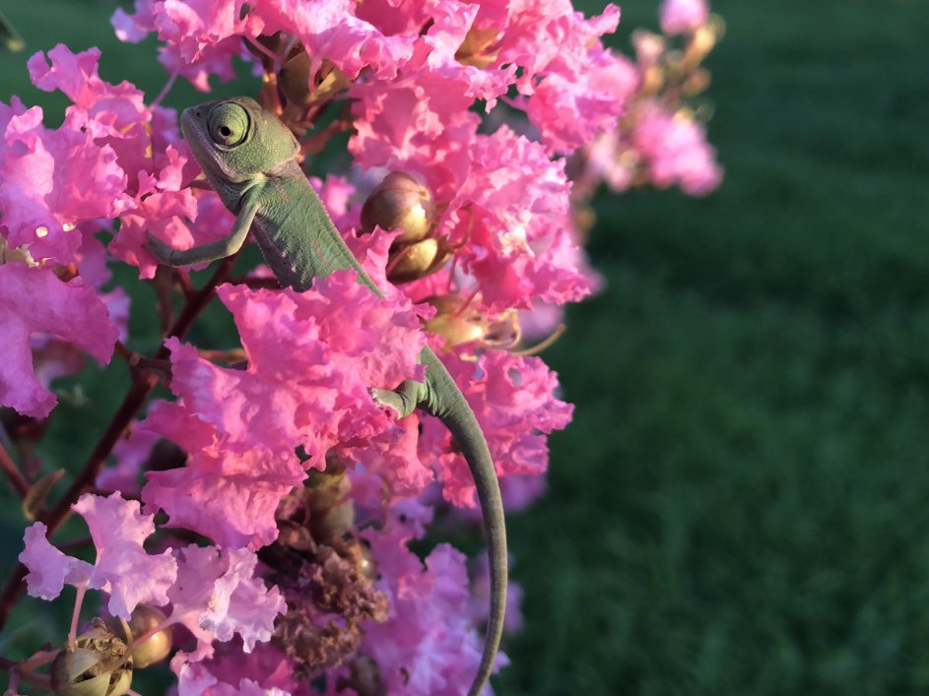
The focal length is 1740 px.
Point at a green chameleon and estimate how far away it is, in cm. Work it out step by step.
Position in the image: (312, 256)
Endpoints: (211, 102), (499, 636)
Size in pixels = √((499 − 211)² + (636 − 102)²) = 607 px
Physical size ≈ 6.7 cm
Distance from the camera = focal length × physical size / size in pixels = 1740 × 6.7 / 607 = 19.2 cm
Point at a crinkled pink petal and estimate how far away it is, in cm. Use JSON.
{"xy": [19, 323], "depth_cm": 18.6}
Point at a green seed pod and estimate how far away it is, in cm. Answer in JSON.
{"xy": [93, 669], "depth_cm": 18.7}
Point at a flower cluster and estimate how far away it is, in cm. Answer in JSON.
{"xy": [660, 108], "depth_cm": 48.4}
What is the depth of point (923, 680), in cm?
42.2
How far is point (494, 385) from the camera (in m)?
0.20
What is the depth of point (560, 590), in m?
0.46
